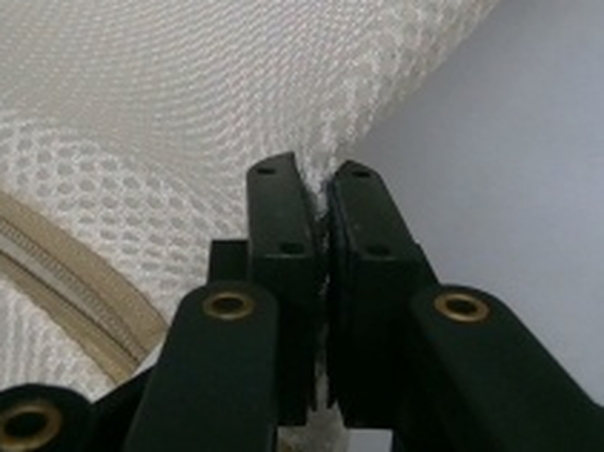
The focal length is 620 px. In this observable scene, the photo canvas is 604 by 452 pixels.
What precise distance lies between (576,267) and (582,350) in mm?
20

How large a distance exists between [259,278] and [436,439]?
0.088 feet

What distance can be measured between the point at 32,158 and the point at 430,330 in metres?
0.080

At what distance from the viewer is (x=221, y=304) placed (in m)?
0.071

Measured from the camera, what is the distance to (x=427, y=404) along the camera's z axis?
6.9 cm

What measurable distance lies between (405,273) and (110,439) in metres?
0.038

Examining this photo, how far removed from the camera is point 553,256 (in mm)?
151

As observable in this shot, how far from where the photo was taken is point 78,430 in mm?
55

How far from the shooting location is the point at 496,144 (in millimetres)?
164

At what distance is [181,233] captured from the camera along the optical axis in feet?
0.339

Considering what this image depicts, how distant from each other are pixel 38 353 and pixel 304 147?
0.057m

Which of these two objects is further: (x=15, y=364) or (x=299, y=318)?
(x=15, y=364)

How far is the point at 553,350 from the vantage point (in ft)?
0.464

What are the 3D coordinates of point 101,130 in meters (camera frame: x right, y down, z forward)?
(-0.042, -0.020, 0.125)

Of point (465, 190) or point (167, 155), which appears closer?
point (167, 155)

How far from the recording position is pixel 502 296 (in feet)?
0.482

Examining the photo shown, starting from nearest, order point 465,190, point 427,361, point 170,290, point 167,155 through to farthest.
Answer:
point 427,361, point 170,290, point 167,155, point 465,190

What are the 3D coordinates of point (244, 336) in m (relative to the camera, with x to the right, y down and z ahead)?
(-0.006, 0.011, 0.065)

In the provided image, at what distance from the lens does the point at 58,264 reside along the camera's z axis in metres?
0.103

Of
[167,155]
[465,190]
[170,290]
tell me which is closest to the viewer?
[170,290]

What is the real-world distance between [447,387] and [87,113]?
0.344ft

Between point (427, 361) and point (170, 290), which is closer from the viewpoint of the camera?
point (427, 361)

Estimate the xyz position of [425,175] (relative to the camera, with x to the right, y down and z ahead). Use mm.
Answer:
(31, -13, 160)
